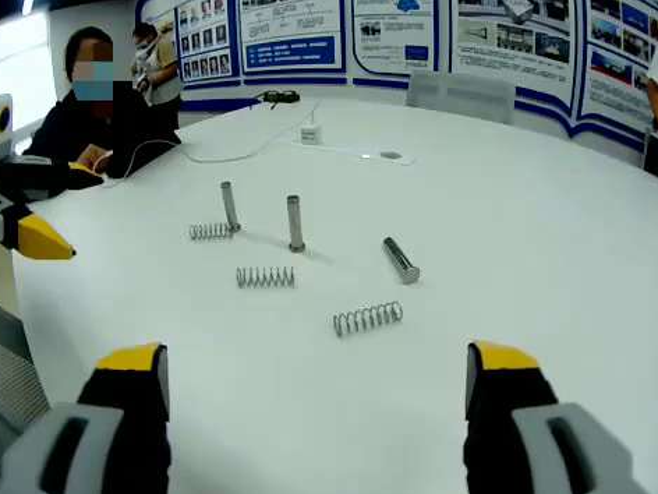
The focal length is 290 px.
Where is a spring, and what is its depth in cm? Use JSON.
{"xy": [250, 277], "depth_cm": 25.1}
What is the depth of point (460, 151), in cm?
56.4
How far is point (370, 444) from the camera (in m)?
0.126
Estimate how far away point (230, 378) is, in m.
0.168
